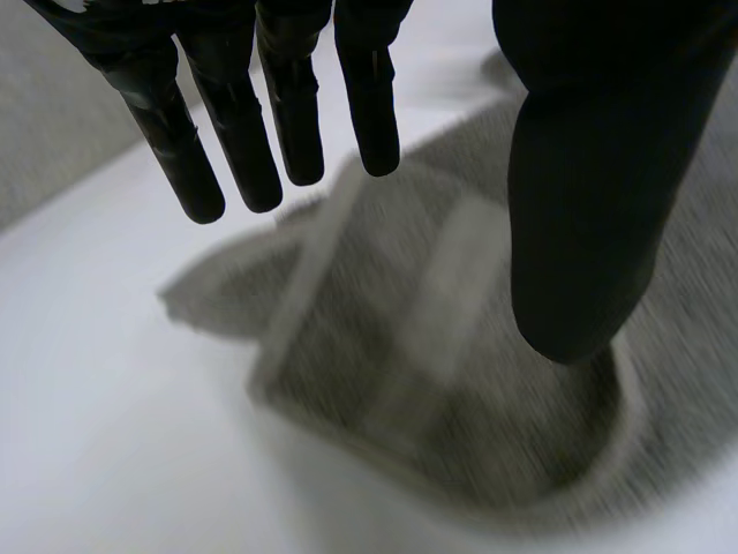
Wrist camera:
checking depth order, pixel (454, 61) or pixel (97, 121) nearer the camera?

Pixel (454, 61)

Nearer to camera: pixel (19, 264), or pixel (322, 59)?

Pixel (19, 264)

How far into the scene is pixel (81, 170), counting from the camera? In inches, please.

Around 26.3 inches

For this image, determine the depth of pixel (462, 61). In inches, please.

Around 21.2 inches

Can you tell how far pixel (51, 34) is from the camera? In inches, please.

Around 23.6 inches

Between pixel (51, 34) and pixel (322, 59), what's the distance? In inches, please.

Around 14.3 inches

